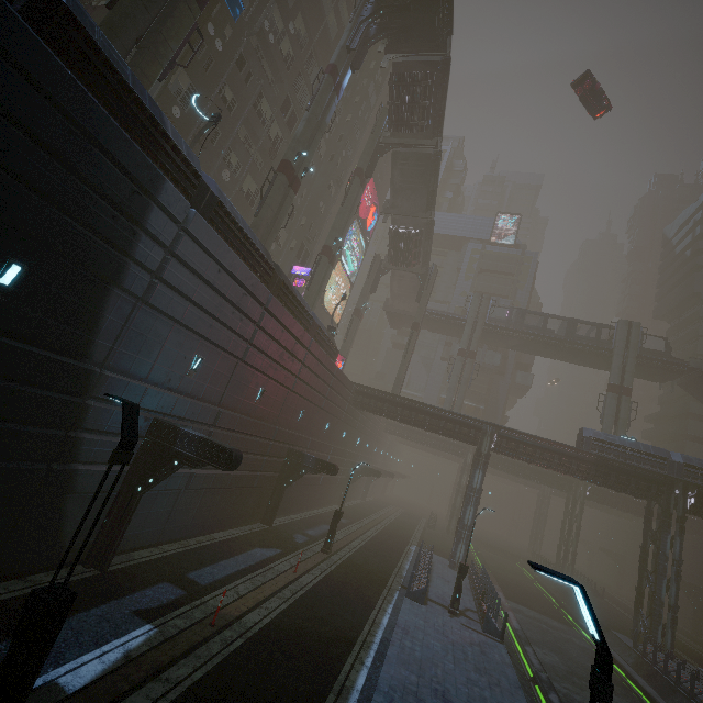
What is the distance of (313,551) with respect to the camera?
20.5 meters

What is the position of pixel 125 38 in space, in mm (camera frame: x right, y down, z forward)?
(-8163, -11301, 12711)

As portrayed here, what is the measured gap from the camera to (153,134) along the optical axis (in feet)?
34.9

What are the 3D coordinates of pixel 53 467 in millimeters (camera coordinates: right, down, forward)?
(-8286, 3220, 9766)

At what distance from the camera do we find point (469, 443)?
31.3m

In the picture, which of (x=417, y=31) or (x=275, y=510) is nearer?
(x=275, y=510)

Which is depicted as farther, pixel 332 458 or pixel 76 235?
pixel 332 458

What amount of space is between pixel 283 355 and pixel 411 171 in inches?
1070

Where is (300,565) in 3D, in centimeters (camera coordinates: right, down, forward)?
(-257, 1076, 1770)

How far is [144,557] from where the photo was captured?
43.0ft

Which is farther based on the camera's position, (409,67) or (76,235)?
(409,67)

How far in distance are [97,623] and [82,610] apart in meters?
0.66

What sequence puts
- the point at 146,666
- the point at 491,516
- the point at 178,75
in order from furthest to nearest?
the point at 491,516 → the point at 178,75 → the point at 146,666

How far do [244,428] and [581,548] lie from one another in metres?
82.8

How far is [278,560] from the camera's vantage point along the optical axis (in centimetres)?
1733

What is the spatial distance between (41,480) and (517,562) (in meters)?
58.0

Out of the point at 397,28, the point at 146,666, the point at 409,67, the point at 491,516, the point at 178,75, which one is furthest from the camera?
the point at 491,516

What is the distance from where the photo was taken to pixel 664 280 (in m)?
64.2

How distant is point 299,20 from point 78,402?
3734cm

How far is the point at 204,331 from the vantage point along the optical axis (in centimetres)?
1377

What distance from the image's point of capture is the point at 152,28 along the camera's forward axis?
14.0 meters

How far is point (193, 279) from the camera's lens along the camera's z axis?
12.6 meters

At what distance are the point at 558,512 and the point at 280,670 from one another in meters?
85.5
